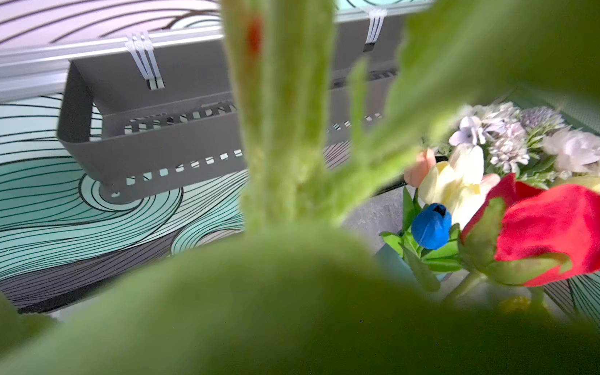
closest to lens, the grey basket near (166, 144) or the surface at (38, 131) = the grey basket near (166, 144)
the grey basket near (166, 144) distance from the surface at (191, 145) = 18 mm
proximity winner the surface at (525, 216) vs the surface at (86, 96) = the surface at (525, 216)
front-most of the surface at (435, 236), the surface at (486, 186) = the surface at (435, 236)
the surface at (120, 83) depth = 239 mm
